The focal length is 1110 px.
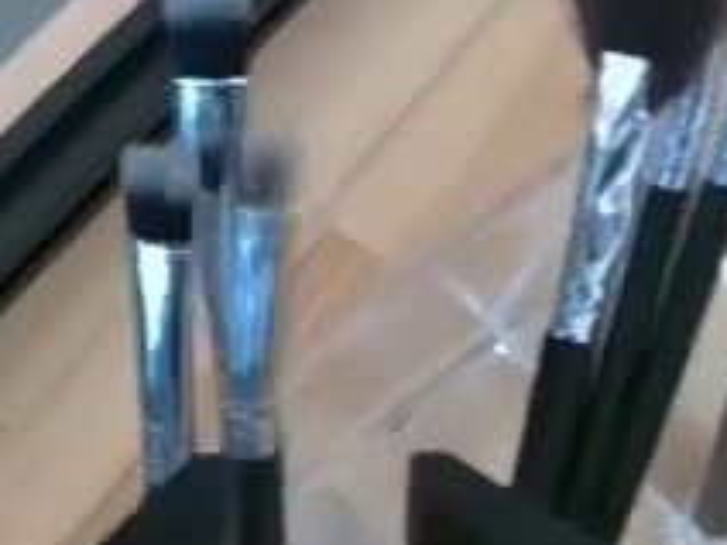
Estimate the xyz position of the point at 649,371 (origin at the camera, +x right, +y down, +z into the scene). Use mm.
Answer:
(41, 15, 166)

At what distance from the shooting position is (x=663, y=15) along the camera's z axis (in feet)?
0.49

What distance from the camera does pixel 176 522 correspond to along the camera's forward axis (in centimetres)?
8.6

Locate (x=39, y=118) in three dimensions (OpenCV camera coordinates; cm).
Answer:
(-6.5, -3.1, 21.9)

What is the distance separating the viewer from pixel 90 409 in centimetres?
21.3

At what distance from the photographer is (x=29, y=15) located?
118.4 cm

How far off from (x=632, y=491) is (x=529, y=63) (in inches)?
4.64

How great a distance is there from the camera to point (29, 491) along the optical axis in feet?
0.67

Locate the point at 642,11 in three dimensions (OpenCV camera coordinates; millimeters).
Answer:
(36, -34, 152)

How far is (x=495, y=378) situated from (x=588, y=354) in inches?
2.24

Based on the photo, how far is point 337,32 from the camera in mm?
254

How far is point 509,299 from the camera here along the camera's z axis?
23.1 cm

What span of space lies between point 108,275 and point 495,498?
0.15 metres

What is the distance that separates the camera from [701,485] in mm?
226

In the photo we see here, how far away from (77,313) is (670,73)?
0.12 meters

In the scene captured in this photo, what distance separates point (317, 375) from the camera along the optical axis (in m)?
0.22
